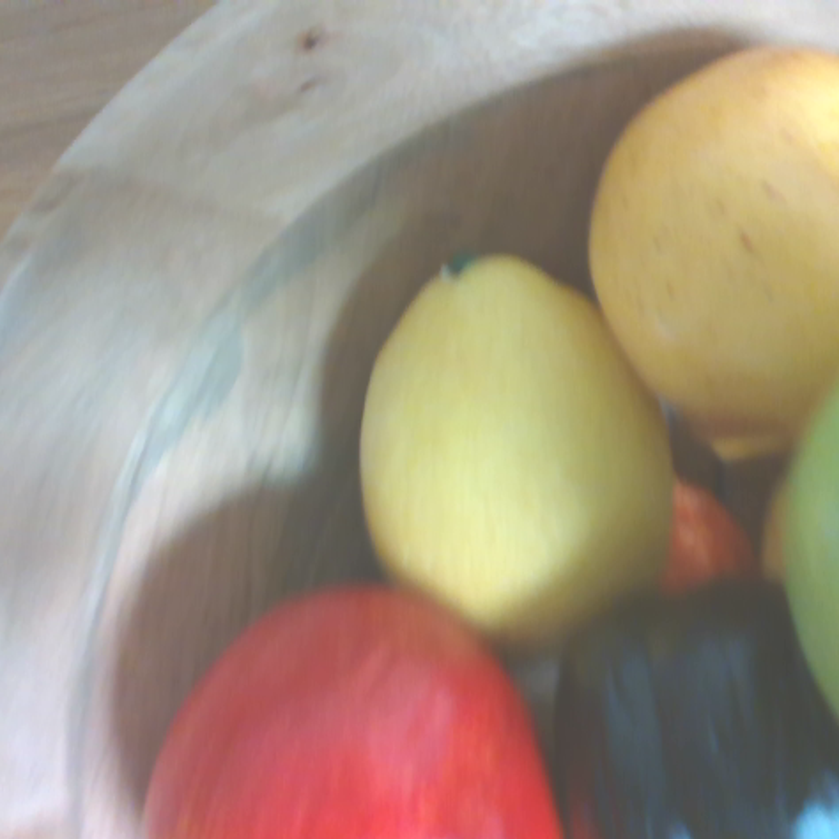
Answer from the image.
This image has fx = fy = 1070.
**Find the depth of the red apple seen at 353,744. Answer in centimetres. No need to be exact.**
18

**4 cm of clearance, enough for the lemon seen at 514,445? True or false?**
false

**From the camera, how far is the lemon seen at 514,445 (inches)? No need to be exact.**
8

